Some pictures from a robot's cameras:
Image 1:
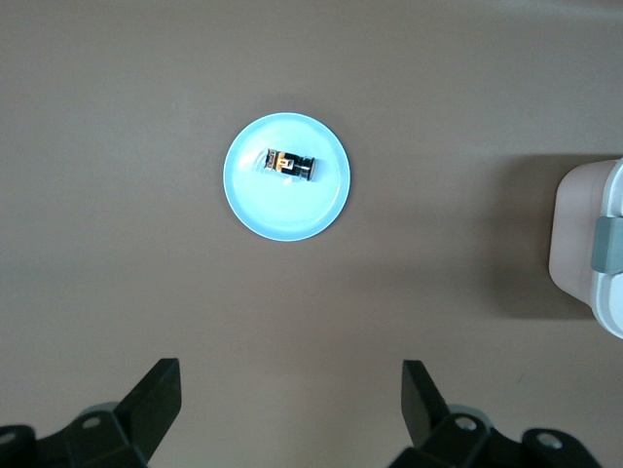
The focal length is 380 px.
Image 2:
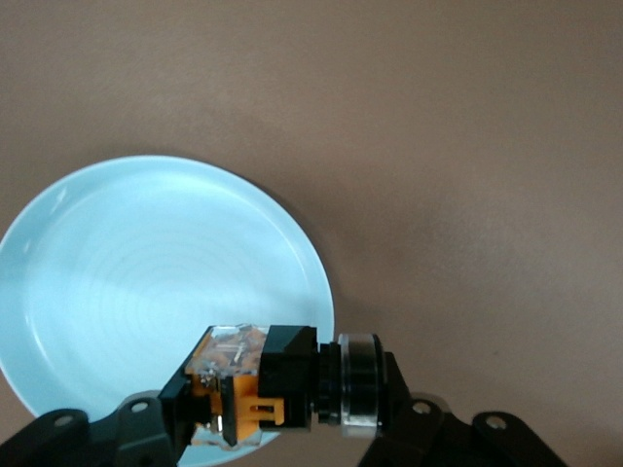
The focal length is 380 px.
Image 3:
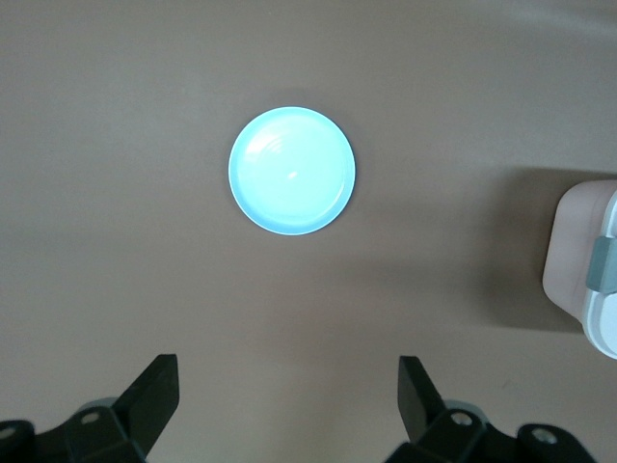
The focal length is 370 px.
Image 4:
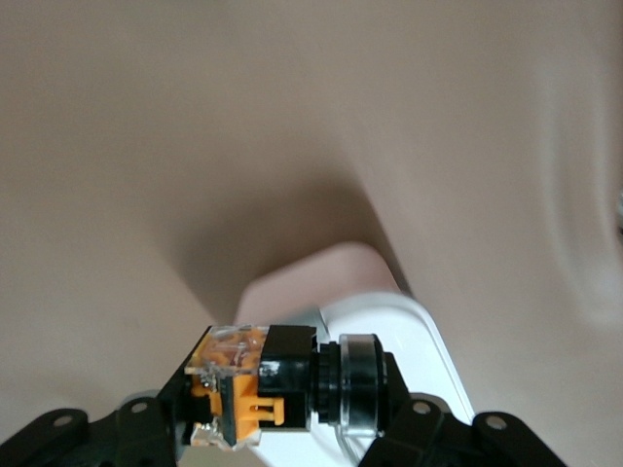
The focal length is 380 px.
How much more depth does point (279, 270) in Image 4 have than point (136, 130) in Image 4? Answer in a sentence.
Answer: Point (279, 270) in Image 4 is farther by 0.092 m.
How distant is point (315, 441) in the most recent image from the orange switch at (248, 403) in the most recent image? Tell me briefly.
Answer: Estimated: 0.330 m.
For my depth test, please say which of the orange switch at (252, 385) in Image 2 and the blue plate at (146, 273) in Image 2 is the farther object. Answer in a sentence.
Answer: That's the blue plate.
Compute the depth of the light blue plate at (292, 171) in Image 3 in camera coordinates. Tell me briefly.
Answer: 0.560 m from the camera.
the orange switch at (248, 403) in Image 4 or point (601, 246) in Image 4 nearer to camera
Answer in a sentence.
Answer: The closer one is the orange switch at (248, 403) in Image 4.
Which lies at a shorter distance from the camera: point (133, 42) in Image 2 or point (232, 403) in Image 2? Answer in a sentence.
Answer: I'd say point (232, 403) in Image 2.
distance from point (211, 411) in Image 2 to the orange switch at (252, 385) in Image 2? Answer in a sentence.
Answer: My estimate is 0.016 m.
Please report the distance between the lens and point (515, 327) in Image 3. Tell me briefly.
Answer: Maybe 0.604 m.
